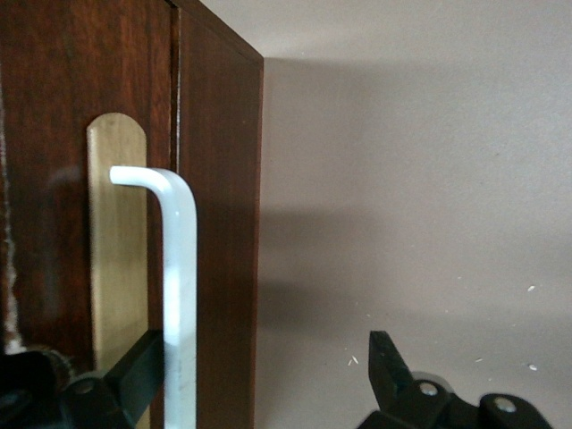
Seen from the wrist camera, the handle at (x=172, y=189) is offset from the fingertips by 34mm left.
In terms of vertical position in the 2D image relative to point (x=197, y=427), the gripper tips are further up.
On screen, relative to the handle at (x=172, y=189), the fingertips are lower.
